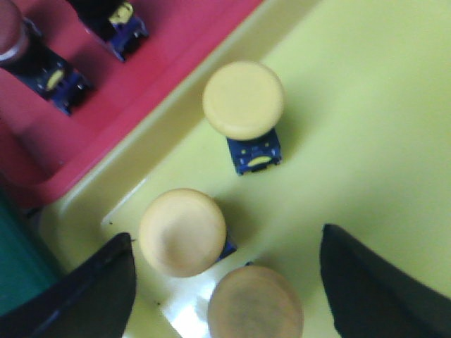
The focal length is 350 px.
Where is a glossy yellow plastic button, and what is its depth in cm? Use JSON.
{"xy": [254, 303], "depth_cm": 14.5}
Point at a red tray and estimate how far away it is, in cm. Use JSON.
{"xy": [49, 147], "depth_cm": 25.4}
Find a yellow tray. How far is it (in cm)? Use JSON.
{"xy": [362, 67], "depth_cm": 23.8}
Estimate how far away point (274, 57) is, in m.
0.248
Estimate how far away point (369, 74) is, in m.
0.235
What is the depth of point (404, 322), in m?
0.066
